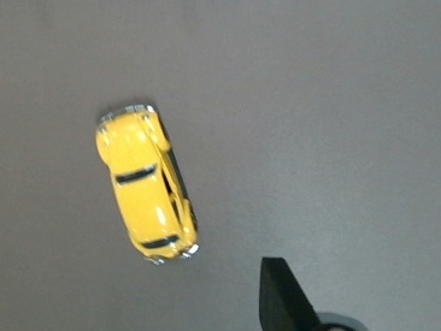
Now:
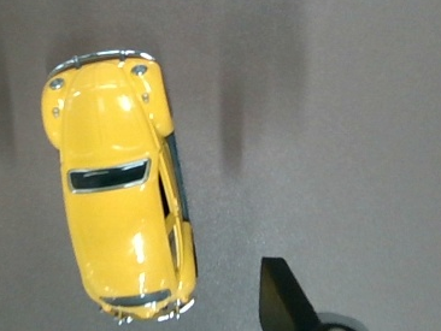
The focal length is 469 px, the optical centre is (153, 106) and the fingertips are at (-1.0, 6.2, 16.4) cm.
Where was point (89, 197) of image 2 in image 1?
[127, 187]
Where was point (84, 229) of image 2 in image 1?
[127, 204]
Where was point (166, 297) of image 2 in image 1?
[177, 240]
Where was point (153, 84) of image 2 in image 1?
[154, 124]
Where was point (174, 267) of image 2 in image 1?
[178, 223]
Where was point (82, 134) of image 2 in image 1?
[120, 155]
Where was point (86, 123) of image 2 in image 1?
[121, 149]
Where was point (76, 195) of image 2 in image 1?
[120, 187]
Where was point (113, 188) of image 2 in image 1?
[139, 181]
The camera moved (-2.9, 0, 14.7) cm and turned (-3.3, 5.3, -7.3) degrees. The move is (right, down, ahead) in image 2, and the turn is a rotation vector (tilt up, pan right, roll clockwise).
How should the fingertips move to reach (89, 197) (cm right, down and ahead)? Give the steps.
In image 1: (127, 187)
Lens distortion: small
Corrected for the turn = (127, 187) rotated by (3.3, -5.3, 7.3) degrees = (75, 153)
Shift in y = 153 - 197 = -44 px
Pixels from centre = 153 - 106 = 47 px
Depth = (focal length · move down - pixels from centre · move ahead) / shift = (469 · 0 - 47 · 14.7) / (-44) = (0 - 690.9) / (-44) = -690.9 / (-44) = 15.7 cm
Right of the camera = (x - centre x) · depth / focal length = (89 - 153) · 15.7 / 469 = -2.1 cm
Down from the camera = (y - centre y) · depth / focal length = (197 - 106) · 15.7 / 469 = 3.0 cm
Offset = (right, down, depth) - fingertips = (-2.1, 3.0, 15.7) - (-1.0, 6.2, 16.4) = (-1.1, -3.2, -0.7) cm
Between the fingers? no
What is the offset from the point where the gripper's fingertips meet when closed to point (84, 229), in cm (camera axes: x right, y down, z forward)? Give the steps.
In image 1: (127, 204)
Lens distortion: small
Corrected for the turn = (127, 204) rotated by (3.3, -5.3, 7.3) degrees = (73, 170)
Shift in y = 170 - 229 = -59 px
Pixels from centre = 170 - 106 = 64 px
Depth = (focal length · move down - pixels from centre · move ahead) / shift = (469 · 0 - 64 · 14.7) / (-59) = (0 - 940.8) / (-59) = -940.8 / (-59) = 15.9 cm
Right of the camera = (x - centre x) · depth / focal length = (84 - 153) · 15.9 / 469 = -2.3 cm
Down from the camera = (y - centre y) · depth / focal length = (229 - 106) · 15.9 / 469 = 4.2 cm
Offset = (right, down, depth) - fingertips = (-2.3, 4.2, 15.9) - (-1.0, 6.2, 16.4) = (-1.3, -2.0, -0.5) cm
Between the fingers? no
